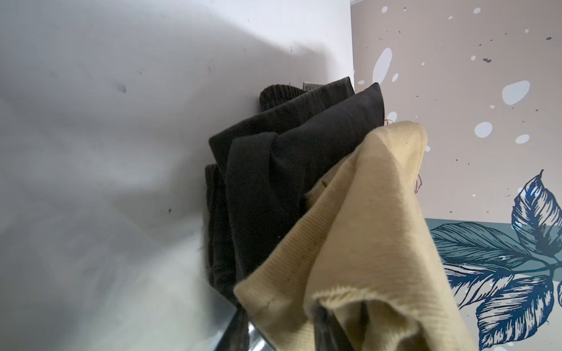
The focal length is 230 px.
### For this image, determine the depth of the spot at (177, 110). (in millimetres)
~117 mm

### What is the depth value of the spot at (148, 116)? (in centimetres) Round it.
~10 cm

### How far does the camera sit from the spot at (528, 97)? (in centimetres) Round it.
~36 cm

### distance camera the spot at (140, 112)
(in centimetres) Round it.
~10 cm

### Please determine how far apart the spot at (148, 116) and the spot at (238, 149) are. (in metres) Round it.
~0.04 m

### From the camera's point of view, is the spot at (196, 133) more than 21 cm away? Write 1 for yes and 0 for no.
0

